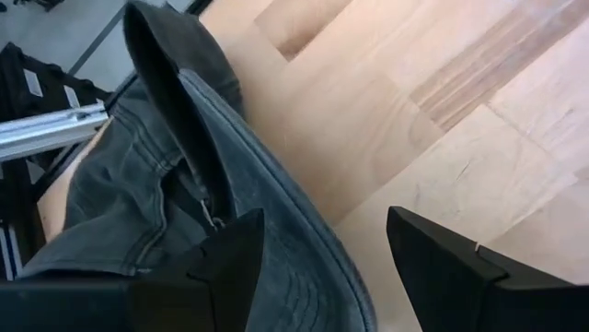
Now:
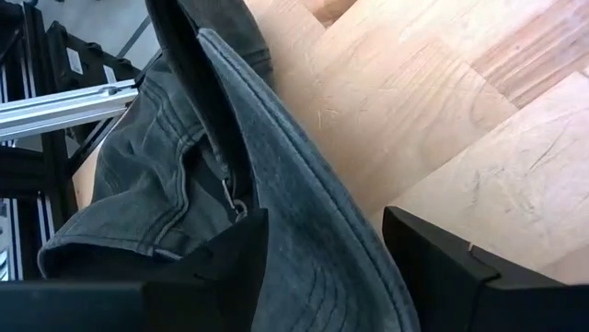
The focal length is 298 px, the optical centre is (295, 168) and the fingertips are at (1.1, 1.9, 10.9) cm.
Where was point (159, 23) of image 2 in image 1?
[138, 61]
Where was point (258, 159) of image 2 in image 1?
[236, 181]
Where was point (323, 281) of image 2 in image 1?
[297, 283]
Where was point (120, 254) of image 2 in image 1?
[102, 276]
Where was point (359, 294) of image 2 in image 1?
[328, 291]
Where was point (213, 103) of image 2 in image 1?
[192, 134]
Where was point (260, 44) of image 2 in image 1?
[231, 77]
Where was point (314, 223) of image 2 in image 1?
[288, 235]
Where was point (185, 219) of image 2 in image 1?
[164, 238]
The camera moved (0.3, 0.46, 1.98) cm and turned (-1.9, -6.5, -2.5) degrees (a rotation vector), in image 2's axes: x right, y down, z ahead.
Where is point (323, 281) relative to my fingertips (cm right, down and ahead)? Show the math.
In image 1: (297, 283)
Lens distortion: small
Without the rotation = (297, 283) rotated by (1.9, 6.5, 2.5) degrees = (326, 273)
Shift in y = 273 - 281 = -8 px, too small to triangulate
Depth by eye: about 10.8 cm
Right of the camera = (x - centre x) * depth / focal length = (323 - 295) * 10.8 / 298 = 1.0 cm
Down from the camera = (y - centre y) * depth / focal length = (281 - 168) * 10.8 / 298 = 4.1 cm
From the fingertips = (right, down, depth) - fingertips = (1.0, 4.1, 10.8) - (1.1, 1.9, 10.9) = (-0.1, 2.2, -0.1) cm
If I closed now, would that point be between the fingertips? no
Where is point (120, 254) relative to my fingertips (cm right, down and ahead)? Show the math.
In image 1: (102, 276)
Lens distortion: small
Without the rotation = (102, 276) rotated by (1.9, 6.5, 2.5) degrees = (145, 251)
Shift in x = 145 - 120 = 25 px
Pixels from centre = 145 - 295 = -150 px
Depth = (focal length * move right - pixels from centre * move ahead) / shift = (298 * 0.3 - (-150) * 1.98) / 25 = (89.4 - (-297)) / 25 = 386.4 / 25 = 15.5 cm
Right of the camera: about -9.3 cm
Down from the camera: about 4.5 cm
From the fingertips = (right, down, depth) - fingertips = (-9.3, 4.5, 15.5) - (1.1, 1.9, 10.9) = (-10.4, 2.6, 4.6) cm
If I closed now, would that point be between the fingertips? no
